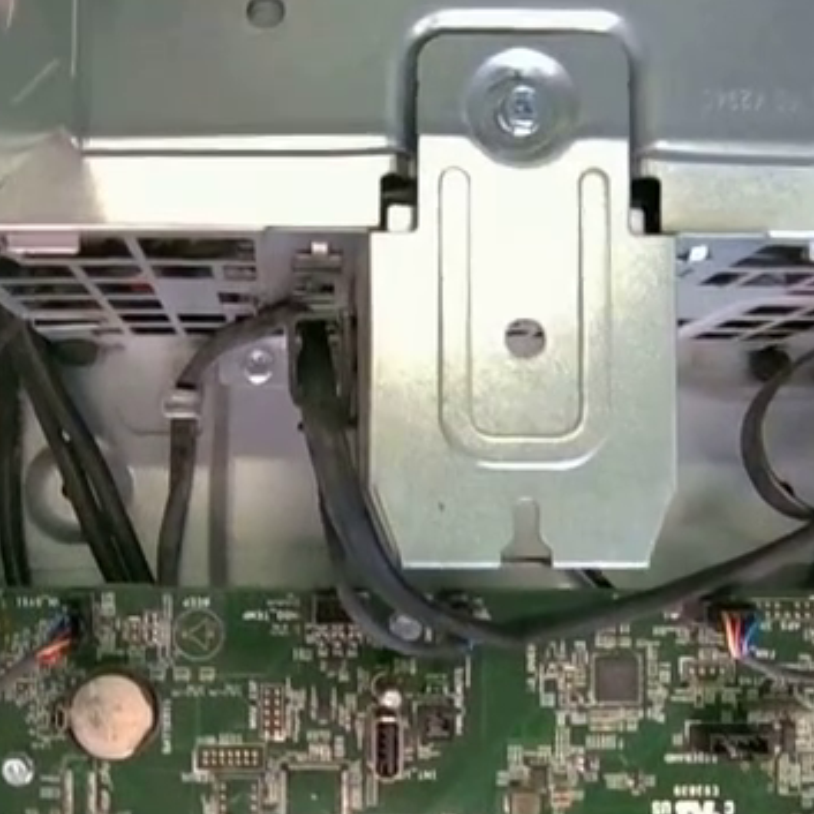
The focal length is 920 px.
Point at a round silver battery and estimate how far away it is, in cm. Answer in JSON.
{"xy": [111, 711], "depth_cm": 21.6}
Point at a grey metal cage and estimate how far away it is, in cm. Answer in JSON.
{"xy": [524, 298], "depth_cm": 14.2}
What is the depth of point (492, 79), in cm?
14.2
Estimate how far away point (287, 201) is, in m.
0.14
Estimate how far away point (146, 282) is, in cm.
17.9
